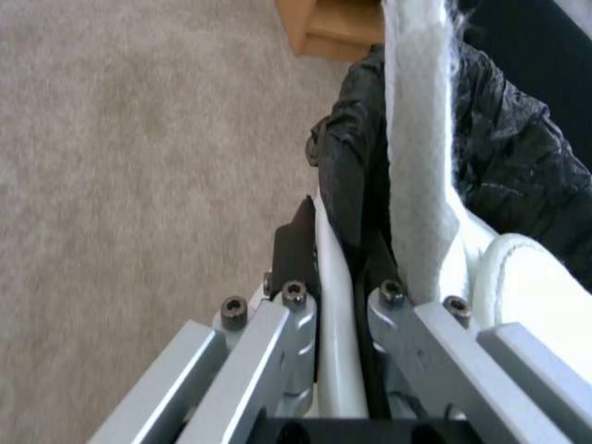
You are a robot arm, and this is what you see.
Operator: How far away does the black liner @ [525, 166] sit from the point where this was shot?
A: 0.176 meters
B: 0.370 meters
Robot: A
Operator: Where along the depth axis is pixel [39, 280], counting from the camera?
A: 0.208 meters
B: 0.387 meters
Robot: B
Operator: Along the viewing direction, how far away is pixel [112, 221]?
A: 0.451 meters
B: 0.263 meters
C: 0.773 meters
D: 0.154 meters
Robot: A
